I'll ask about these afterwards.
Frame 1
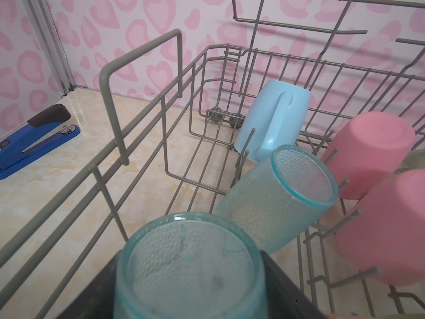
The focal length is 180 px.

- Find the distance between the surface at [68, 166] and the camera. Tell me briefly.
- It's 0.289 metres away.
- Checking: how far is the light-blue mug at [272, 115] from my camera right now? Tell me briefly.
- Depth: 0.240 metres.
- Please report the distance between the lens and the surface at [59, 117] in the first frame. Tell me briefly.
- It's about 0.302 metres away.
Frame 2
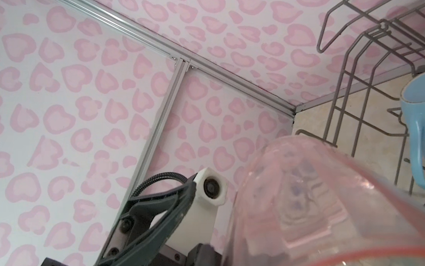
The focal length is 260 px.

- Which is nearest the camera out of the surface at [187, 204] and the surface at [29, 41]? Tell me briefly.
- the surface at [187, 204]
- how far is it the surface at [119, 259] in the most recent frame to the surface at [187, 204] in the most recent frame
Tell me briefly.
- The distance is about 0.052 metres.
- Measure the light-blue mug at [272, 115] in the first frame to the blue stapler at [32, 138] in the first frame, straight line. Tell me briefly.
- Looks like 0.392 metres.
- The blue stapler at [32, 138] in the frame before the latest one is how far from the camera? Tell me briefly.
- About 0.273 metres.
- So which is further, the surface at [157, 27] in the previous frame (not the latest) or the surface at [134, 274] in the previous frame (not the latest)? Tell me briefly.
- My answer is the surface at [157, 27] in the previous frame (not the latest).
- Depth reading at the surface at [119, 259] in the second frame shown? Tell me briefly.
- 0.164 metres.
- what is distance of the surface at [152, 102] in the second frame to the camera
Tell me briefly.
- It's roughly 0.758 metres from the lens.
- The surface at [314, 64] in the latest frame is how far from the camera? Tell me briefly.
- 0.632 metres from the camera.
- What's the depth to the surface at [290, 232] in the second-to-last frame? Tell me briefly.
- Estimated at 0.158 metres.
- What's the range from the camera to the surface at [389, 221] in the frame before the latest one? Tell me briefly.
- Maybe 0.181 metres.
